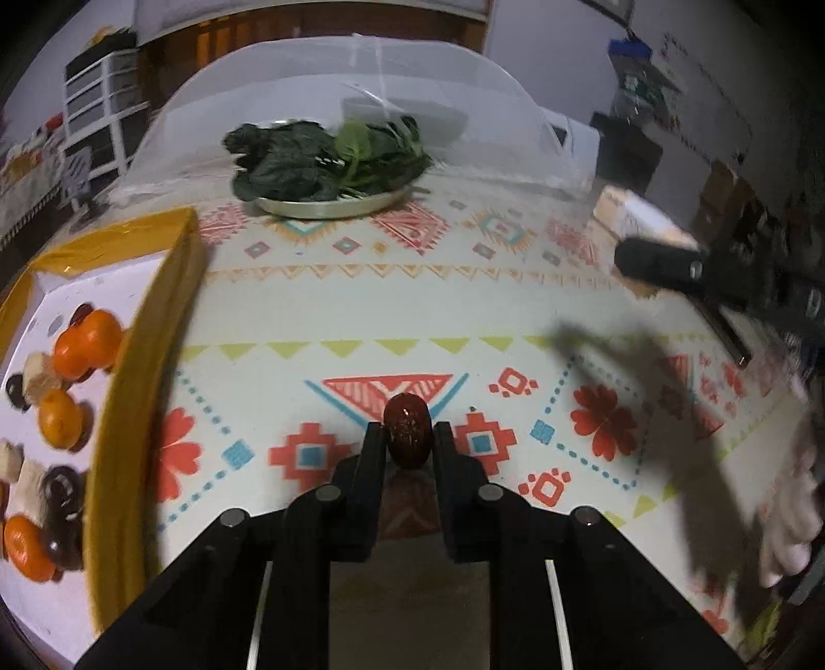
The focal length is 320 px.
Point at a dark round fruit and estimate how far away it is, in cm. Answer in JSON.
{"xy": [408, 422], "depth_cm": 11.8}
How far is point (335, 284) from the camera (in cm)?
20.0
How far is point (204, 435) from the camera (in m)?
0.12
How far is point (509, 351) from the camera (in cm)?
18.3
